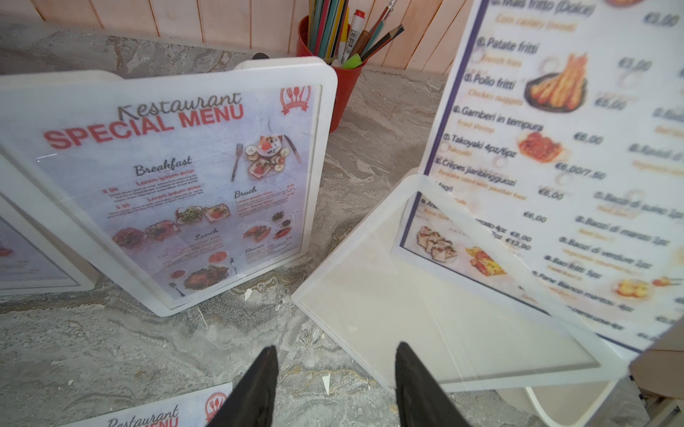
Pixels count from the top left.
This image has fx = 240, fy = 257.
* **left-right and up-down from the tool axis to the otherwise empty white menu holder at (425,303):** Right: 2.7 in, down: 1.9 in.
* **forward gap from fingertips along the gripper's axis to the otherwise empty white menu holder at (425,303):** 2.8 in.
